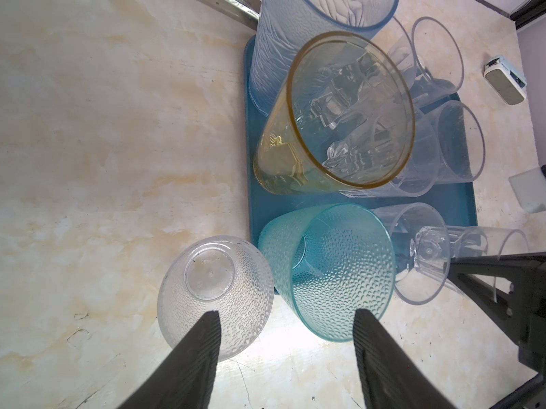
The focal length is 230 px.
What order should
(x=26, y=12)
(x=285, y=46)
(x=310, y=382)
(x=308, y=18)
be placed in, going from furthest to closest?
(x=310, y=382), (x=26, y=12), (x=285, y=46), (x=308, y=18)

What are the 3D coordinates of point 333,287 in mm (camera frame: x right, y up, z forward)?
(51, -64, 190)

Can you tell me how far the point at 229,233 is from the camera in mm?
232

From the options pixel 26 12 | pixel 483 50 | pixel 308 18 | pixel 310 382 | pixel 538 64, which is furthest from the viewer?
pixel 538 64

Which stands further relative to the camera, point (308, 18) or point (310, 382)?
point (310, 382)

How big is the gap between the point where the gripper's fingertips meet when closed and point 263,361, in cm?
17.1

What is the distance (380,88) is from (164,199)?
0.634ft

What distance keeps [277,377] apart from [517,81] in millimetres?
672

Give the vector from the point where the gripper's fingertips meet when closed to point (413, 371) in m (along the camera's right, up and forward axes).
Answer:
(0.034, 0.004, -0.034)

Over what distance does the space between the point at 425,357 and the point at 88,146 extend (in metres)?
0.455

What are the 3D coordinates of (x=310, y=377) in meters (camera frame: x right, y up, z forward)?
(0.042, -0.175, 0.252)

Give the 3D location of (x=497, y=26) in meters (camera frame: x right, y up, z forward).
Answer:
(0.500, 0.372, 0.471)

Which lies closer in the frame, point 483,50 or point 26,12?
point 26,12

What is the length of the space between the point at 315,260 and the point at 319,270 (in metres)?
0.013

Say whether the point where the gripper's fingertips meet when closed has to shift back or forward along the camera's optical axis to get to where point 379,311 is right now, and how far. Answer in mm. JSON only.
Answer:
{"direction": "forward", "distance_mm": 50}

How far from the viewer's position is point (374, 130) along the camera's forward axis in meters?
0.154

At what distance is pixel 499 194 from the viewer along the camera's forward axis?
0.417m

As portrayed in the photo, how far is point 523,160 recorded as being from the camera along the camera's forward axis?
0.463 meters

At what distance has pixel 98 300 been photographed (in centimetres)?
19.2

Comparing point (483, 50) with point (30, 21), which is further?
point (483, 50)

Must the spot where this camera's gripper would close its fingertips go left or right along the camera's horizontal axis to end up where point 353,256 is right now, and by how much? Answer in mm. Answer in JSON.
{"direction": "right", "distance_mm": 61}

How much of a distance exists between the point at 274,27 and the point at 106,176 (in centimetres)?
17.3

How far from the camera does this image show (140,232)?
205 mm

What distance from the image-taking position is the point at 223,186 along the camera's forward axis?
9.15 inches

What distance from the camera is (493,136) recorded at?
0.426 meters

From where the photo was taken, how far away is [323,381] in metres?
0.257

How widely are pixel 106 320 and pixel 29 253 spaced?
7.2cm
